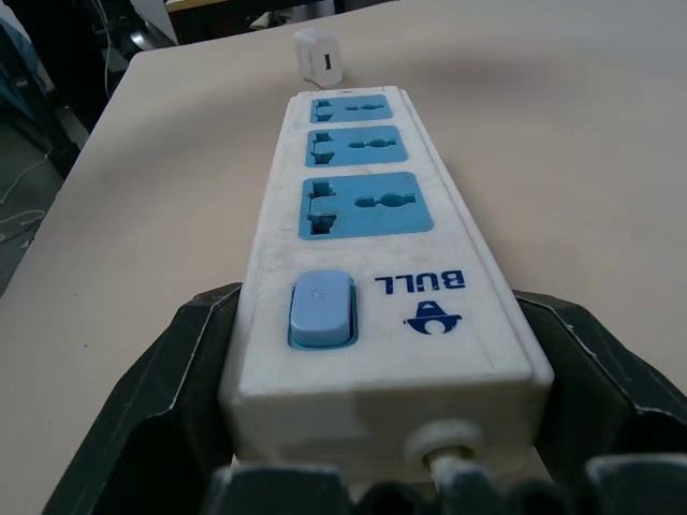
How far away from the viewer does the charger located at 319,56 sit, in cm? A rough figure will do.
Approximately 31 centimetres.
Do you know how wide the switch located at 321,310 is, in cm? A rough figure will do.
Approximately 1 centimetre.
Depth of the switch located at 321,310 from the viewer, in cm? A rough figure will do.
Approximately 7 centimetres.
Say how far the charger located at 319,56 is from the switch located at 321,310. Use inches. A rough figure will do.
Approximately 11 inches.
